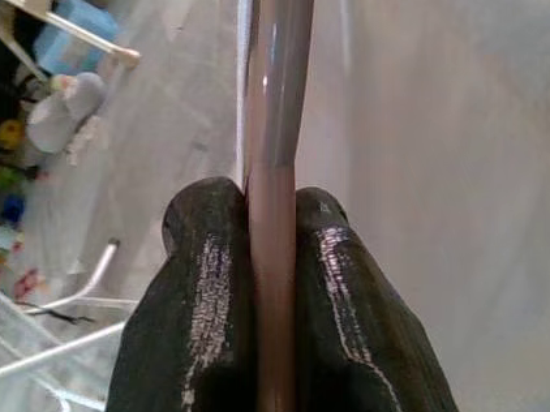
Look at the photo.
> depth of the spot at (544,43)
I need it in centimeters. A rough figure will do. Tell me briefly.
90 cm from the camera.
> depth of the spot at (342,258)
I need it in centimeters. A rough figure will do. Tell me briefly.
7 cm from the camera.
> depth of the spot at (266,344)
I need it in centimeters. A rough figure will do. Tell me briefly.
7 cm from the camera.
